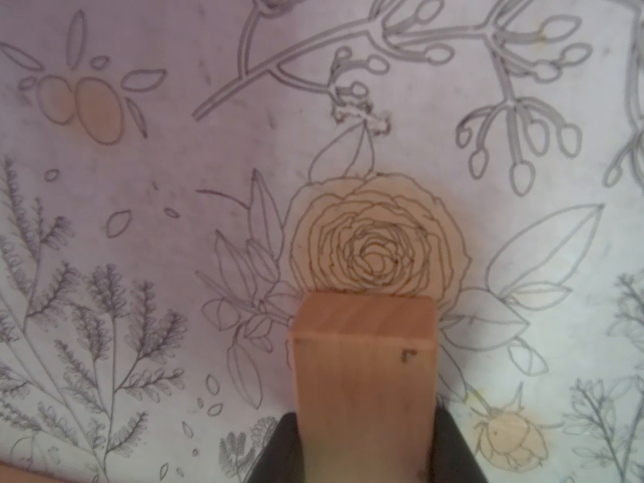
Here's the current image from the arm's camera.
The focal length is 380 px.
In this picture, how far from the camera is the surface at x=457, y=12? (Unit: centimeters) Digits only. 5.9
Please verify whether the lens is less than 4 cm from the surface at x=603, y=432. No
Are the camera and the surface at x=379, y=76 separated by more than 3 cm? Yes
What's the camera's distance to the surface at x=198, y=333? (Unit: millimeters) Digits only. 105
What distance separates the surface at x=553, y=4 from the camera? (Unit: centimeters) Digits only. 5.5
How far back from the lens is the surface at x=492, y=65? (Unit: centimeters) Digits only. 6.1
